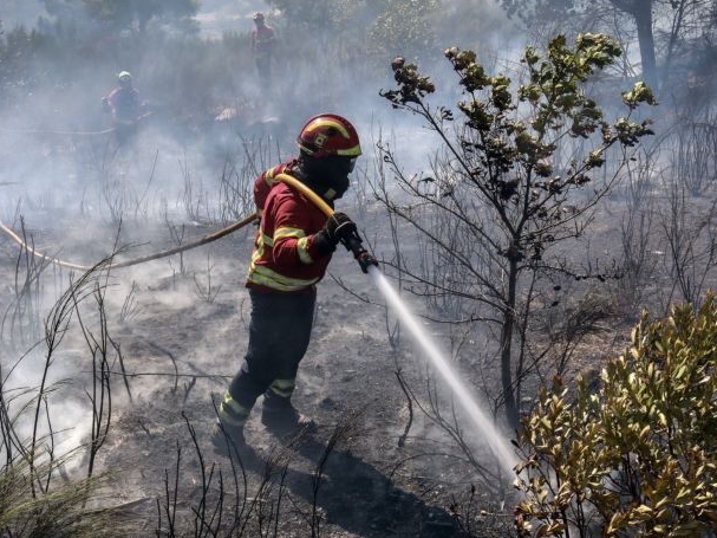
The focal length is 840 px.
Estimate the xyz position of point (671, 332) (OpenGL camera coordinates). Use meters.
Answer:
(0.86, -0.18, -2.29)

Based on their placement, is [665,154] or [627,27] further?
[627,27]

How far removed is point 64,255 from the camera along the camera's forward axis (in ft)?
26.9

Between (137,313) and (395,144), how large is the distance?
292 inches

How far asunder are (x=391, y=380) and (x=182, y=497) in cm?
174

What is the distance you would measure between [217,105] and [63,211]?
28.6 feet

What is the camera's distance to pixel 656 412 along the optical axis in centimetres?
205

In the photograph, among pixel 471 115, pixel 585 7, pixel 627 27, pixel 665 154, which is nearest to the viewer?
pixel 471 115

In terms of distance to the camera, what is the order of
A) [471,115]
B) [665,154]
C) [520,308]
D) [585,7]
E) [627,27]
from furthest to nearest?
[627,27], [585,7], [665,154], [520,308], [471,115]

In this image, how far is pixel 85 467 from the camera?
14.7ft

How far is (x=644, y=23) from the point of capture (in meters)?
14.4

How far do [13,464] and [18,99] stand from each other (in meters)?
15.0

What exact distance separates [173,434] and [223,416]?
37cm

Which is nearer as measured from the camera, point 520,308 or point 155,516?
point 155,516

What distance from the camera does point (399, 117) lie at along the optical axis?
1687 centimetres

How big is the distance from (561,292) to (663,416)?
4685 millimetres

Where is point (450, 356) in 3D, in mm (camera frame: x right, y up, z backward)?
(640, -606, -5786)

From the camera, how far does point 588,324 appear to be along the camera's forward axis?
18.1 ft

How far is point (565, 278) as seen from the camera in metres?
7.02

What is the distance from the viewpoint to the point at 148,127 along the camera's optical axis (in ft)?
53.7

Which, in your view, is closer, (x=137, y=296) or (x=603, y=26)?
(x=137, y=296)

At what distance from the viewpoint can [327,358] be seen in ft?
19.3

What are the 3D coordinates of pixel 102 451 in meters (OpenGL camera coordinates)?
(-1.43, -1.01, -4.69)
